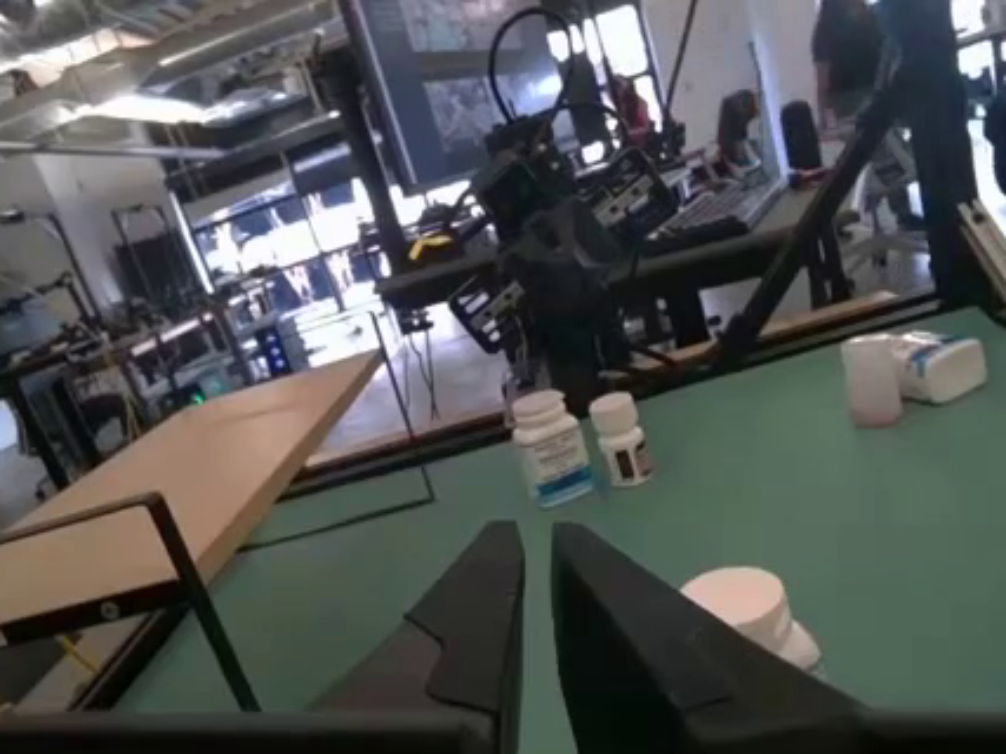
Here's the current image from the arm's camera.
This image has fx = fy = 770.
Question: how long the white bottle at (550, 441) is?
Answer: It's about 9.0 centimeters long.

Question: Exceeds 2 centimeters in width: the white bottle at (550, 441)? Answer yes or no.
Answer: yes

Question: please estimate depth for the white bottle at (550, 441)
Answer: 59.4 centimeters or so.

